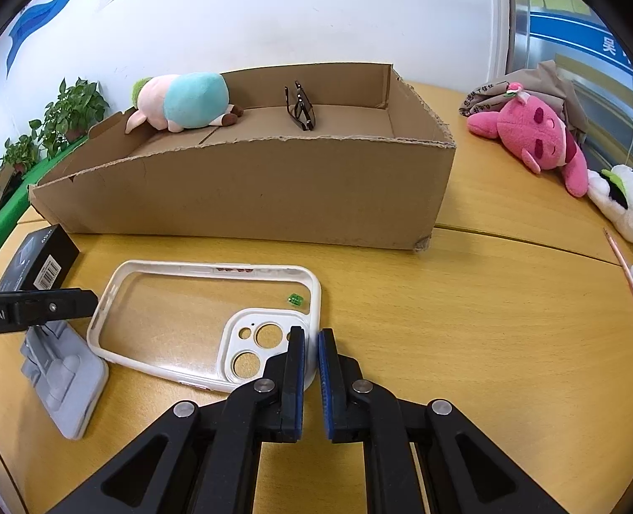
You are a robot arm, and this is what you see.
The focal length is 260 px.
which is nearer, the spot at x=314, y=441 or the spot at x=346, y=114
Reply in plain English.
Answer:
It looks like the spot at x=314, y=441 is nearer.
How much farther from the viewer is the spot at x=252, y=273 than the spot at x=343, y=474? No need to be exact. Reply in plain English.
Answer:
Just about 75 mm.
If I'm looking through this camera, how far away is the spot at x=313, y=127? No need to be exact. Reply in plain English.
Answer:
307 mm, roughly.
